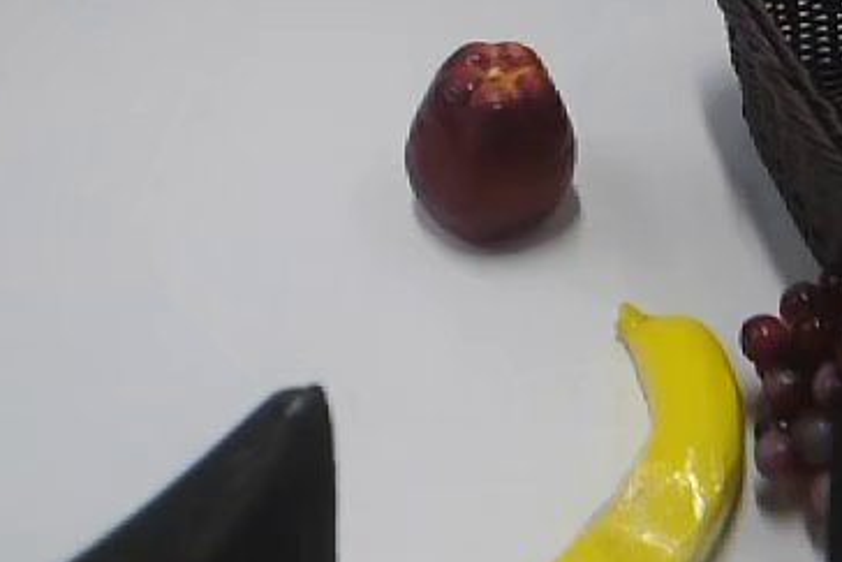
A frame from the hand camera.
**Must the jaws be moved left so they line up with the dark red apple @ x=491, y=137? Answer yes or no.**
Yes.

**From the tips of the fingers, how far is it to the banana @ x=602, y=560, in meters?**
About 0.262 meters.

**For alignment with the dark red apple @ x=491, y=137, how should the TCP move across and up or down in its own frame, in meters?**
The gripper should go 0.033 meters left and 0.076 meters down.

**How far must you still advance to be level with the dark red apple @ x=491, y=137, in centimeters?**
Close to 33.2 centimeters.

